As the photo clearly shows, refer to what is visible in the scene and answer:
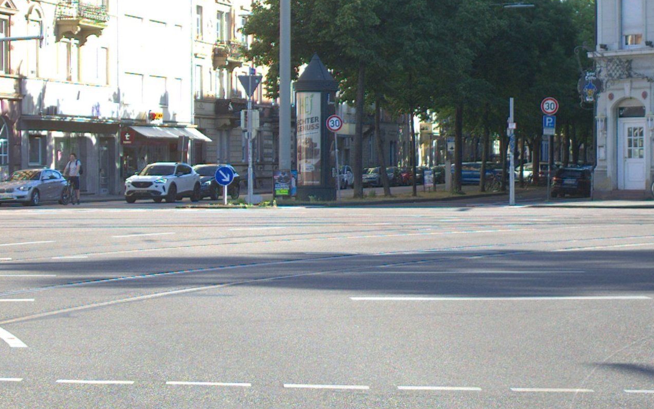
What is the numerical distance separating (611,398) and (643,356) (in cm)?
212

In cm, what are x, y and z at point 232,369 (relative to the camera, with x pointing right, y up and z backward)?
(-62, -107, -1161)

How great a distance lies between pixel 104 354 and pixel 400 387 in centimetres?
248

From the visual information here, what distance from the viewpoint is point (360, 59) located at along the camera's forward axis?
70584mm

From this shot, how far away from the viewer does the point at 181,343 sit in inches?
523

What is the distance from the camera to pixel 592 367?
479 inches

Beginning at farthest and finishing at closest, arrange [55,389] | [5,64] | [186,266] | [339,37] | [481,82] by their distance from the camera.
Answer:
[481,82], [5,64], [339,37], [186,266], [55,389]

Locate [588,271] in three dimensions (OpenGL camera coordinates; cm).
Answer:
(307, -78, -2085)

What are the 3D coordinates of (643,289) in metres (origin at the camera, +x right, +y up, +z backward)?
(3.30, -0.87, -18.52)

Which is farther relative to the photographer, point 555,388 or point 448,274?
point 448,274

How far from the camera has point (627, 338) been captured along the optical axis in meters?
14.0

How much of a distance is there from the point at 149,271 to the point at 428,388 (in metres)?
9.38

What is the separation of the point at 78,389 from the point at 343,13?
187 feet

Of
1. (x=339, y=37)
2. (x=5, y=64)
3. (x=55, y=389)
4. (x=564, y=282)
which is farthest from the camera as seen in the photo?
(x=5, y=64)

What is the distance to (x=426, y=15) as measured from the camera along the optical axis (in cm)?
7133

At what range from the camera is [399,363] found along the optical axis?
12.2m

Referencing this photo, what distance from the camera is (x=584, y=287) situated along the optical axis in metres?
18.6

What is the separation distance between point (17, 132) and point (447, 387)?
65484mm

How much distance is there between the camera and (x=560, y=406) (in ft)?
34.1

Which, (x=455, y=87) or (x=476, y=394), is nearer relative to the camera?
(x=476, y=394)

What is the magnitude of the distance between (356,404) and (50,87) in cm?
6849

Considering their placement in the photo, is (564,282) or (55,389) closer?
(55,389)

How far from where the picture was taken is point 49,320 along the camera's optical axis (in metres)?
14.8
